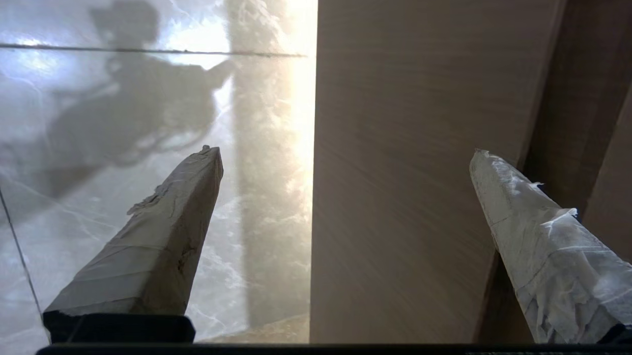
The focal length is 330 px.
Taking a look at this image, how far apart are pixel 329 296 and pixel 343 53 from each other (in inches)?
11.38

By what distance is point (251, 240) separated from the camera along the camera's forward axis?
637 millimetres

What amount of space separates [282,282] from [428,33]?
2.009 feet

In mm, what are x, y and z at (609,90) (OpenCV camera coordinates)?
(109, -32, 119)

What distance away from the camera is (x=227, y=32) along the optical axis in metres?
0.506

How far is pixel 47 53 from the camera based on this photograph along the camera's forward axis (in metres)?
0.439

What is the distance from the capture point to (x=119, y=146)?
506mm

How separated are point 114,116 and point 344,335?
0.445 meters

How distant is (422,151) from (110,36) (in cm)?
45.9

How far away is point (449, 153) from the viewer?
193 mm

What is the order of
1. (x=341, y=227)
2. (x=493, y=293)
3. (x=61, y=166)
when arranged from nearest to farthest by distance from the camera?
(x=493, y=293), (x=341, y=227), (x=61, y=166)

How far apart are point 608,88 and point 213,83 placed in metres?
0.498

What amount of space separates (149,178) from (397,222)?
43.6cm

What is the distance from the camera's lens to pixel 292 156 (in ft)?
2.002

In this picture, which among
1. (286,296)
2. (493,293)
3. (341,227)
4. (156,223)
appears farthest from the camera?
(286,296)

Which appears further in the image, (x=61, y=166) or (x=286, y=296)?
(x=286, y=296)

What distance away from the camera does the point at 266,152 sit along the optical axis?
0.588 metres

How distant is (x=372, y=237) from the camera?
29.1 centimetres

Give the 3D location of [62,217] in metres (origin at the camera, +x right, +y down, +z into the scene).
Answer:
(-0.397, 0.063, 0.515)

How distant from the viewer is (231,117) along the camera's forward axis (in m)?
0.544

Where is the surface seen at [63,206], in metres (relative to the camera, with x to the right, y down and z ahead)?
(-0.391, 0.045, 0.511)

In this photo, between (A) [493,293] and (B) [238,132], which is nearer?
(A) [493,293]

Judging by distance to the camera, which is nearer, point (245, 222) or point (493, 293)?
point (493, 293)
